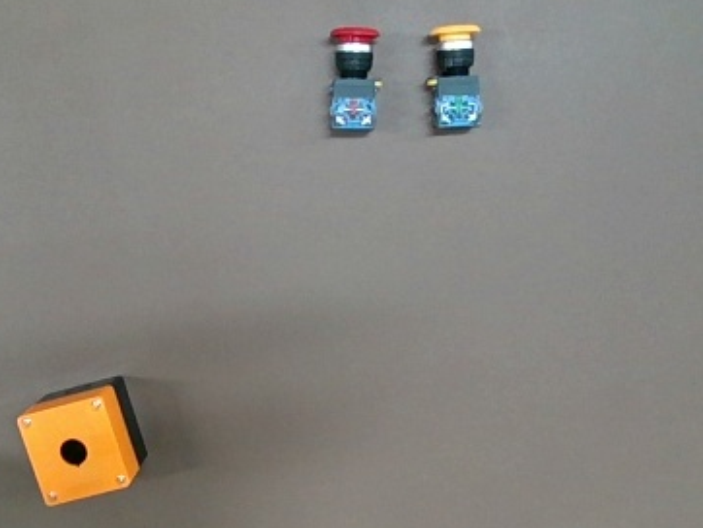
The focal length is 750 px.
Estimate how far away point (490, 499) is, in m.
0.661
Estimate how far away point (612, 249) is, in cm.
62.3
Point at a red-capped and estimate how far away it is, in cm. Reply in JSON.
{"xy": [346, 35], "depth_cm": 57.3}
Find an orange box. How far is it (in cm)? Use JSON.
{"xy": [78, 433], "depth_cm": 58.8}
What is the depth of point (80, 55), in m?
0.601
